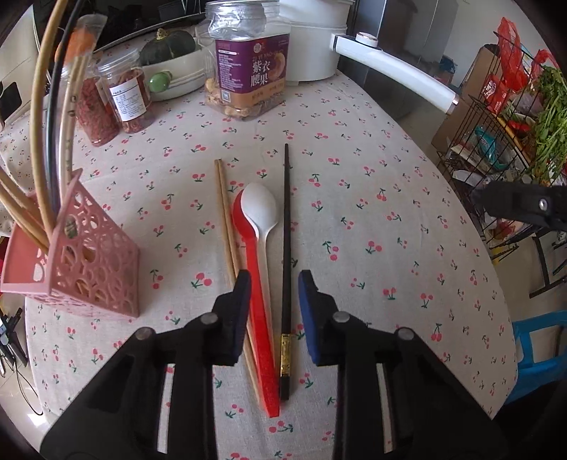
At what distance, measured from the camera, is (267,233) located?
176 mm

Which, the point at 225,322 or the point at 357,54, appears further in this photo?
the point at 357,54

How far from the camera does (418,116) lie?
3.000ft

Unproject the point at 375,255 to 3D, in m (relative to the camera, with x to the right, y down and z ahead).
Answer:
(0.091, 0.030, 0.179)

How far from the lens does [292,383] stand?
12.4 cm

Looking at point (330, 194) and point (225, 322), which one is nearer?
point (225, 322)

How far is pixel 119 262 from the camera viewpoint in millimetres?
132

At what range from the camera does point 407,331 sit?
0.209 feet

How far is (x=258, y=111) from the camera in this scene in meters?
0.264

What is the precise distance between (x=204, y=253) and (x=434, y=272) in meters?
0.217

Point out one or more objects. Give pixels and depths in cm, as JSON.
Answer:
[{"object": "wooden chopsticks", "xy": [227, 226], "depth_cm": 18.2}, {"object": "white spoon", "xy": [260, 216], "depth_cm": 17.3}, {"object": "black chopstick", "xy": [286, 255], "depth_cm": 17.2}, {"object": "pink holder", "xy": [96, 262], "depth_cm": 10.2}, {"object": "red spoon", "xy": [260, 318], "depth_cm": 14.2}]

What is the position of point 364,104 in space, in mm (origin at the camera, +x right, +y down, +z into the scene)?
(154, -202, 310)

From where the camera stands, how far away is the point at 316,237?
186 mm

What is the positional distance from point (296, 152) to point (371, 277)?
0.156 m

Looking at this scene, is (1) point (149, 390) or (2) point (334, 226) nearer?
(1) point (149, 390)

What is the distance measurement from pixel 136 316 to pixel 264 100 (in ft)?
0.924

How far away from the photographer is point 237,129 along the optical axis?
0.254 meters

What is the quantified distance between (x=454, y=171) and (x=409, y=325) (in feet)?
1.429
